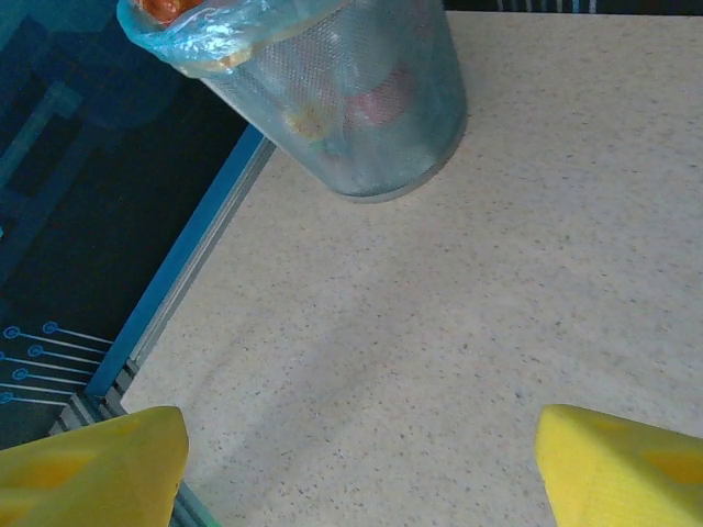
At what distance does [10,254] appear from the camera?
53.1 centimetres

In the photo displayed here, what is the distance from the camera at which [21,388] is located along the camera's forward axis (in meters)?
0.597

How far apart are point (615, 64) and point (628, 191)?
0.506 ft

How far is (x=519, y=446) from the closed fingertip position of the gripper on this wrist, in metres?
0.325

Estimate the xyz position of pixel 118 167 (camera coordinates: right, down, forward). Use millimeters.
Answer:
(-325, -139, 589)

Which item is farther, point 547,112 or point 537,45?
point 537,45

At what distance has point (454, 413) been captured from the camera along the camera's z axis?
1.301ft

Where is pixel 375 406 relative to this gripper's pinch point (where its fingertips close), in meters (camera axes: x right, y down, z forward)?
(0.021, 0.105, 0.340)

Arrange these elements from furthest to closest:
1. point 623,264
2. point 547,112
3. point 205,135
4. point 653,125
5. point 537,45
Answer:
point 205,135 > point 537,45 > point 547,112 > point 653,125 > point 623,264

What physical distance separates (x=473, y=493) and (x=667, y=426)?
15.9 cm

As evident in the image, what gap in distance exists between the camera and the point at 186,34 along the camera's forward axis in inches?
11.43

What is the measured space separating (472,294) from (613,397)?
0.147 m

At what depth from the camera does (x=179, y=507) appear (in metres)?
0.496

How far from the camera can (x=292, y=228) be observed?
574 mm

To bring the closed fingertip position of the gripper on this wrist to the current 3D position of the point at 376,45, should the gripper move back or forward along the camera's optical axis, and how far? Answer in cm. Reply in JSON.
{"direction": "forward", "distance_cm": 24.0}

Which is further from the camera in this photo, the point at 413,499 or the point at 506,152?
the point at 506,152

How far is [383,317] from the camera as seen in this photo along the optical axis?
465mm

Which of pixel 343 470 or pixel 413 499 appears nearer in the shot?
pixel 413 499

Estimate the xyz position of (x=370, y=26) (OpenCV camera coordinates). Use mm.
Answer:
(13, -179, 317)

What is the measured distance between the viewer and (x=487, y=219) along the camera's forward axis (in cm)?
45.2

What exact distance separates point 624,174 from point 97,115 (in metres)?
0.613

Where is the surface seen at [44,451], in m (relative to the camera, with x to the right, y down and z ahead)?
(-0.051, 0.030, 0.070)

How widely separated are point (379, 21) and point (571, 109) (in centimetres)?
25.2

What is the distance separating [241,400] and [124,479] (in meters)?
0.467

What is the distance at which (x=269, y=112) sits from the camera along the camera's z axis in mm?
383

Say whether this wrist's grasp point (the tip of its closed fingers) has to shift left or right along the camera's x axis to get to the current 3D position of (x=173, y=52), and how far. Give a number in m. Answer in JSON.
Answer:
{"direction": "left", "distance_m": 0.130}

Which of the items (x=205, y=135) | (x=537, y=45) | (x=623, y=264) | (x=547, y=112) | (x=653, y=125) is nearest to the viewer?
(x=623, y=264)
